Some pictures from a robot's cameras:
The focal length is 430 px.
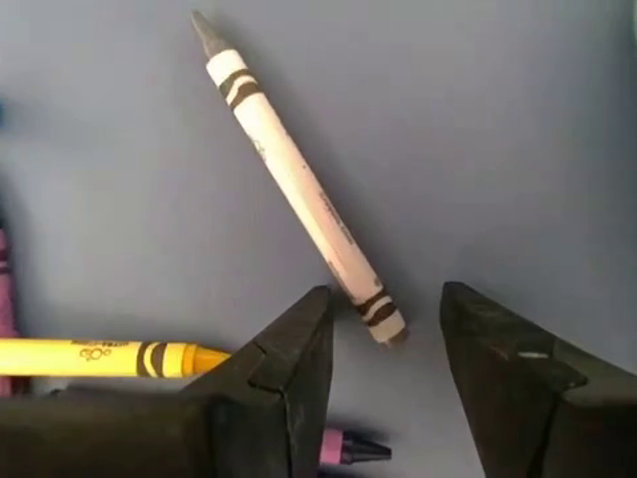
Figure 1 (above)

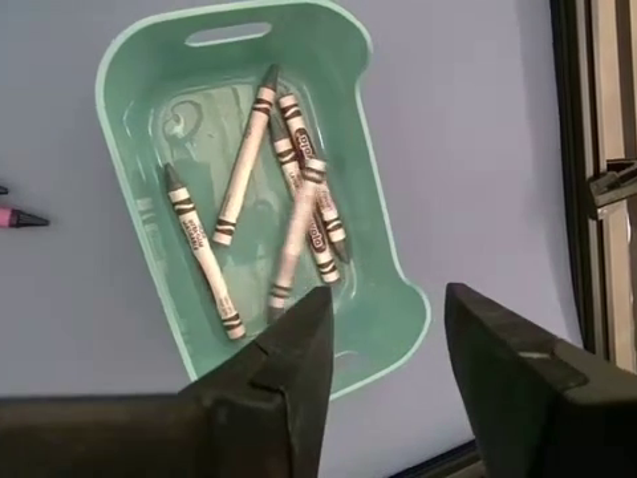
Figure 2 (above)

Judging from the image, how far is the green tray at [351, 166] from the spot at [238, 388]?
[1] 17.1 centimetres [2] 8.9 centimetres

1

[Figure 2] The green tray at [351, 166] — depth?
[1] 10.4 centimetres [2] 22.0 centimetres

2

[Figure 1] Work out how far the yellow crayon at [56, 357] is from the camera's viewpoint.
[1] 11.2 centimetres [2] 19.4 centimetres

1

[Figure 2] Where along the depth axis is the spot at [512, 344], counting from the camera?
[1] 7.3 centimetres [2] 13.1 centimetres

1

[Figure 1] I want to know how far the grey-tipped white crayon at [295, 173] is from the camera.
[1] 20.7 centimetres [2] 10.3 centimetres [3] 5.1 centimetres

2

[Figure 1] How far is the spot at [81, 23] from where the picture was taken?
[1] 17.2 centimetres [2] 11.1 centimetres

2

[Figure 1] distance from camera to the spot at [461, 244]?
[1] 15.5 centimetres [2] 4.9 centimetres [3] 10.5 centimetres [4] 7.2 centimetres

3

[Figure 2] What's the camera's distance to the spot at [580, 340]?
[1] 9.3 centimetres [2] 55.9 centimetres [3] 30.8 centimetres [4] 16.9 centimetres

3

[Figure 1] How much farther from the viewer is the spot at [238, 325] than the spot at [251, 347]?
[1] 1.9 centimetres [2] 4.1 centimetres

2

